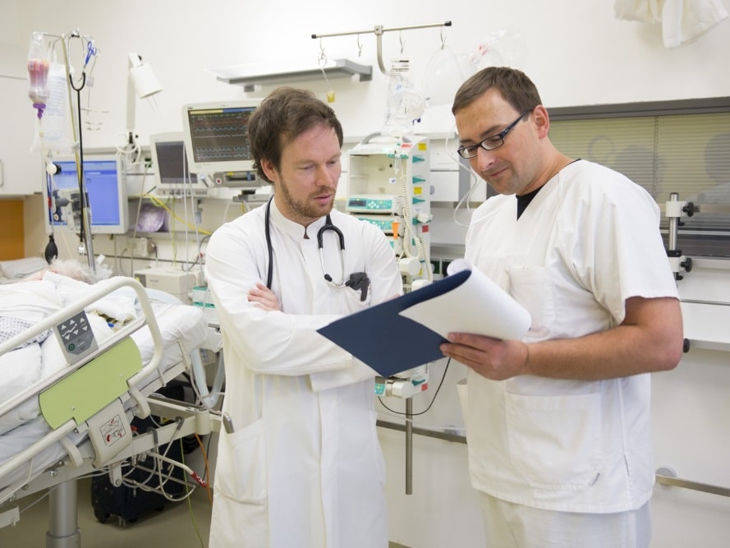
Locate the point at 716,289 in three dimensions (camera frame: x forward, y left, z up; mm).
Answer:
(2301, -1217, -54)

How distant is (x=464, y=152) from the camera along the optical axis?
146 cm

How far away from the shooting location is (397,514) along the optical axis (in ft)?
10.0

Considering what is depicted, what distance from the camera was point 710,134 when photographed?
92.0 inches

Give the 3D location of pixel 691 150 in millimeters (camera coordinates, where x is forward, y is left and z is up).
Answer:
(2372, -1168, 440)

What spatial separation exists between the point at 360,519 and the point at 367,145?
1.41 metres

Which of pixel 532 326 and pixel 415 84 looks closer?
pixel 532 326

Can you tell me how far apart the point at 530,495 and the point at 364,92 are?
7.12ft

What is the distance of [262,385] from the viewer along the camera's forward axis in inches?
62.2

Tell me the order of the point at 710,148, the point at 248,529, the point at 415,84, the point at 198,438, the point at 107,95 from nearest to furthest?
the point at 248,529, the point at 710,148, the point at 415,84, the point at 198,438, the point at 107,95

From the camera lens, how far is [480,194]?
277 centimetres

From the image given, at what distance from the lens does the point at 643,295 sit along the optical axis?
1.18 metres

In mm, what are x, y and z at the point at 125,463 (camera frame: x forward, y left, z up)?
(2357, 859, -679)

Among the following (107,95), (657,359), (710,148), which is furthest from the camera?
(107,95)

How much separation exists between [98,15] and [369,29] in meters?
2.08

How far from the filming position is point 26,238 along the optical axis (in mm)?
4813

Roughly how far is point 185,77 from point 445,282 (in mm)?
3138

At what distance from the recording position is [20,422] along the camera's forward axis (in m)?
1.71

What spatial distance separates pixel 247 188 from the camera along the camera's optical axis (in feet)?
10.5

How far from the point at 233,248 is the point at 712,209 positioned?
1.72 metres

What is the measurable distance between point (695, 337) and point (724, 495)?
0.56 meters

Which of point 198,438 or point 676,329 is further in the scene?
point 198,438

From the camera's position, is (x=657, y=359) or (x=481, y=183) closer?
(x=657, y=359)
